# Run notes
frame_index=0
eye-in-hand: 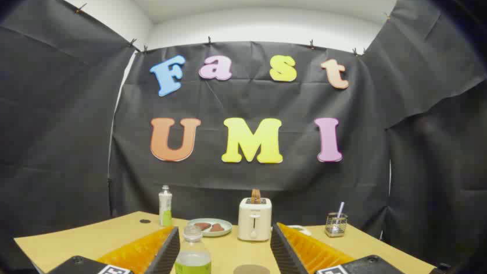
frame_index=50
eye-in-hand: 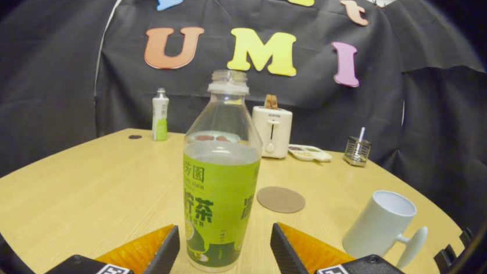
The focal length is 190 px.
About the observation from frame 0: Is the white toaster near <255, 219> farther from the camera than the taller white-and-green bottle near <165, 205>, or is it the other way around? The taller white-and-green bottle
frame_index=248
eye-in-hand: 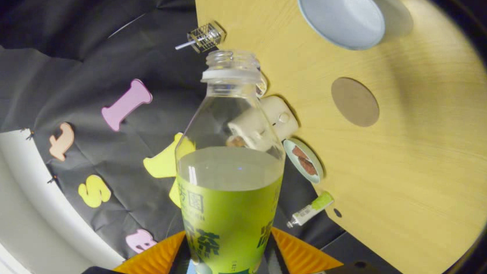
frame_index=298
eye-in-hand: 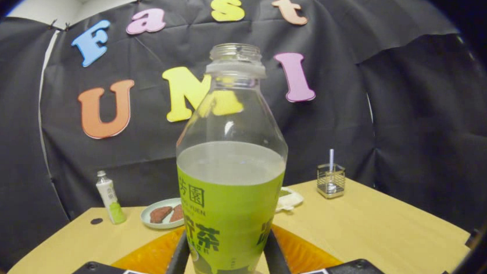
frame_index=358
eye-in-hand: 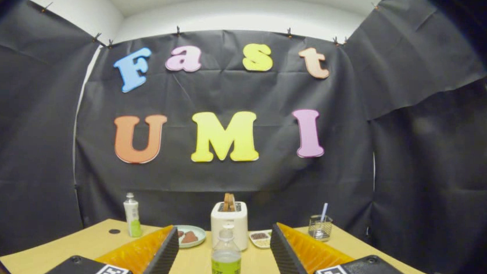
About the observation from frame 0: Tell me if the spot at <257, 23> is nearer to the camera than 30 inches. No
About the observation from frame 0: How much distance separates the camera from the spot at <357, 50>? ~50.0 inches
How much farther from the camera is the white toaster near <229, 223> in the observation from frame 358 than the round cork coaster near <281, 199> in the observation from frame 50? 7.8 inches
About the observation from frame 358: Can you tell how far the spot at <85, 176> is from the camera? ~28.0 inches
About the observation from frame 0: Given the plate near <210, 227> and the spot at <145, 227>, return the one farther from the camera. The plate near <210, 227>
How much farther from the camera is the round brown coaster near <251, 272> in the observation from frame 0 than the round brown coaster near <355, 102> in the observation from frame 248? 2.0 inches
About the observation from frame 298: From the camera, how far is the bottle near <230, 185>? ~3.2 inches
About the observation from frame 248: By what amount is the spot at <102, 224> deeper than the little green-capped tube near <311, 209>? ~8.4 inches
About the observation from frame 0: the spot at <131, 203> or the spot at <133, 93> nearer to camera The spot at <131, 203>
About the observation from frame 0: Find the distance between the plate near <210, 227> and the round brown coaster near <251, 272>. ~15.9 inches
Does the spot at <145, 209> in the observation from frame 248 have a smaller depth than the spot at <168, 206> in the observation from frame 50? No
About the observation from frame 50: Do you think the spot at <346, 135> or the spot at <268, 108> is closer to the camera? The spot at <268, 108>
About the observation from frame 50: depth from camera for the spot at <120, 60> ~28.0 inches
